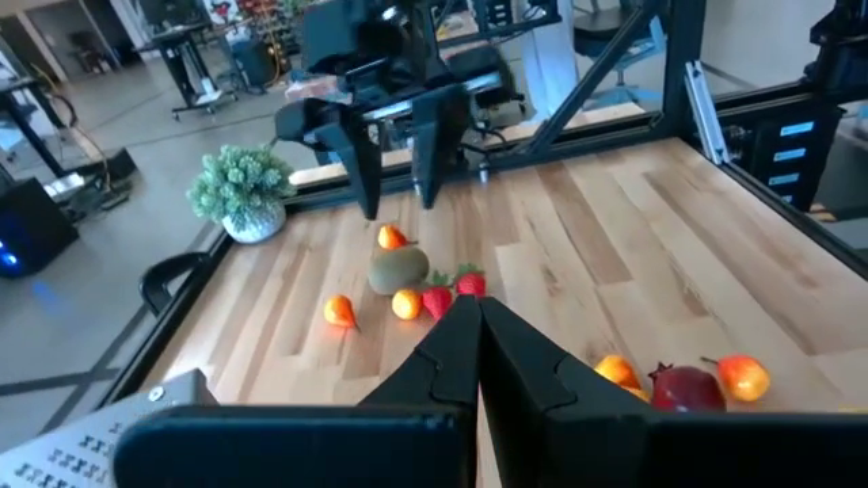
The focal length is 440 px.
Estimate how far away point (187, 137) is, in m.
4.745
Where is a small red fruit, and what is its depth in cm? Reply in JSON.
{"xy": [438, 293], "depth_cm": 46.1}
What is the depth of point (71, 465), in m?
0.234
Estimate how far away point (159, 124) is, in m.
5.403
